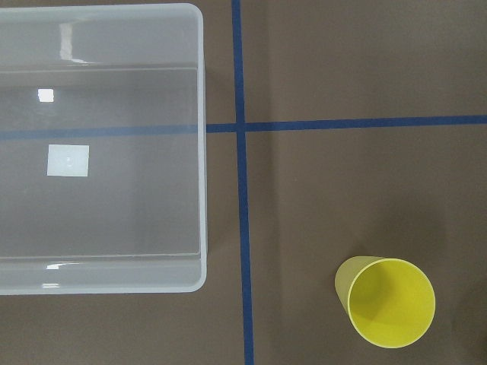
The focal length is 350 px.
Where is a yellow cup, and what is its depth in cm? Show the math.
Position in the image: (389, 302)
Edge pixels: (385, 258), (385, 347)
Apparent size = 347 − 258 = 89 px
Physical size ≈ 8.8 cm
Distance from the camera = focal length × physical size / apparent size = 350 × 8.8 / 89 = 34.6 cm
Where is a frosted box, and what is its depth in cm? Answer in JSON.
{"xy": [203, 191], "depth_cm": 29.8}
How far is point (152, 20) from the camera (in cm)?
31.8
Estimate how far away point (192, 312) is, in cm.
38.4
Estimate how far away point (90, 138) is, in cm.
39.7
